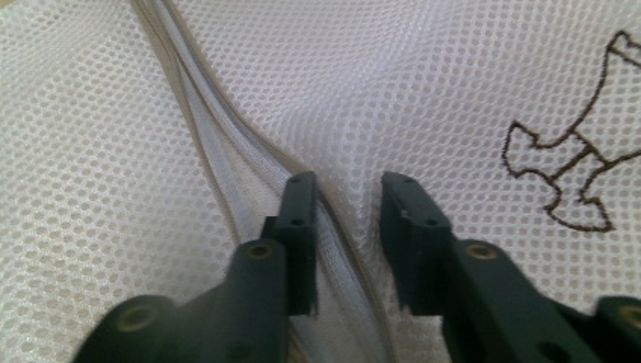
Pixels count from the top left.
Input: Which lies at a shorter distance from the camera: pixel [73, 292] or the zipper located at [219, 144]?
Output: pixel [73, 292]
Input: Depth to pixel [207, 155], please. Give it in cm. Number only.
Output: 11.5
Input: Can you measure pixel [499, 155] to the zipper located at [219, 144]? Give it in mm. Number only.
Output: 97
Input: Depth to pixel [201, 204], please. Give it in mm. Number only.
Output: 103
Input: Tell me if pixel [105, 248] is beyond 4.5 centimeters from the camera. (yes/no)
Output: Yes.
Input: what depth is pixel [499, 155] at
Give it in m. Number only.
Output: 0.110
